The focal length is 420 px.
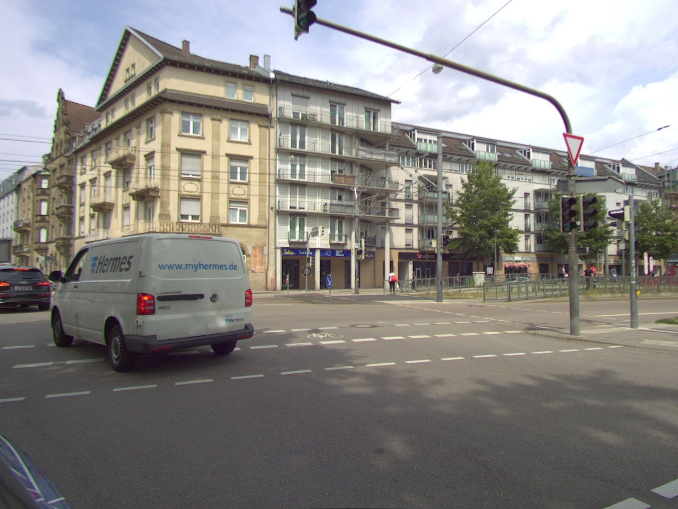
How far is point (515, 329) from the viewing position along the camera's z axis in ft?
37.9

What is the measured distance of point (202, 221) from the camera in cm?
3597

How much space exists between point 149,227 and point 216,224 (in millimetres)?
5977

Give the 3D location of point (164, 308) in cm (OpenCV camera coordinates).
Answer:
(-222, 67, 550)

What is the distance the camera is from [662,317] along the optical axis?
1443 centimetres

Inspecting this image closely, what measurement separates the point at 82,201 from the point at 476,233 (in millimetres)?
44325

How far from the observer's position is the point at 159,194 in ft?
115

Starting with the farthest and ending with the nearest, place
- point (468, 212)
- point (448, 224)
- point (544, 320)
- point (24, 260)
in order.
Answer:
point (24, 260) → point (448, 224) → point (468, 212) → point (544, 320)

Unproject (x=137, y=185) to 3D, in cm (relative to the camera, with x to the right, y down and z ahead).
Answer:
(-1798, -599, 3855)

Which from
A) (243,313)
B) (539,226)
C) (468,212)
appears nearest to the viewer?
(243,313)

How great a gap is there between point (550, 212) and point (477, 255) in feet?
50.9

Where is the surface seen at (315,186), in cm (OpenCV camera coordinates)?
(-219, -610, 3931)

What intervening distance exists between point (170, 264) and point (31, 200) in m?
72.9

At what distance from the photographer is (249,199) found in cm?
3753

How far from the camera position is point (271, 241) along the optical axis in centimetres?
3798

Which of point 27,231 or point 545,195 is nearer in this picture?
point 545,195

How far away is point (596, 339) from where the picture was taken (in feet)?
30.5

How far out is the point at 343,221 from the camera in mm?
41318

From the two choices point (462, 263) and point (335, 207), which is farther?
point (462, 263)

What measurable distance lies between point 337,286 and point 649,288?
27.3 m

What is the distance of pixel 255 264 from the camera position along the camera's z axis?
6.73 m

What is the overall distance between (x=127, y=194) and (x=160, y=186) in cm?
449

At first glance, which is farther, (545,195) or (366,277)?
(545,195)
